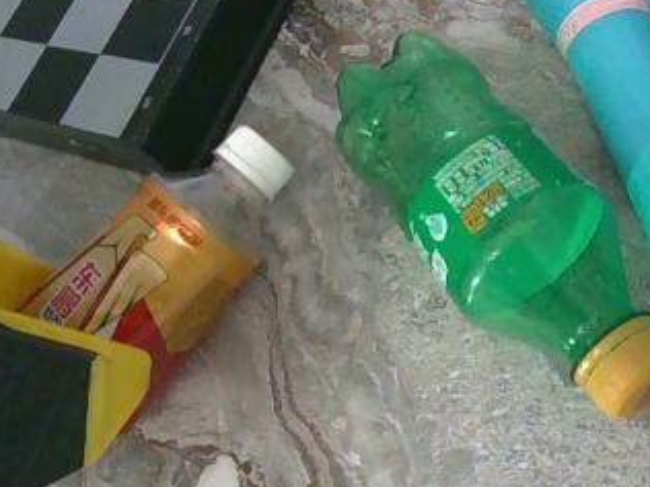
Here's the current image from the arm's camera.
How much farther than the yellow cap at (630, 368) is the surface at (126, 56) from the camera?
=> about 7 in
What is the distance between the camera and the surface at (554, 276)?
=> about 9 in
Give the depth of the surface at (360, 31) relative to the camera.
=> about 15 in
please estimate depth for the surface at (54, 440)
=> about 10 in
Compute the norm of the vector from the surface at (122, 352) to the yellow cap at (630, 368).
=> about 6 in
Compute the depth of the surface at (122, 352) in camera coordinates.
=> about 10 in
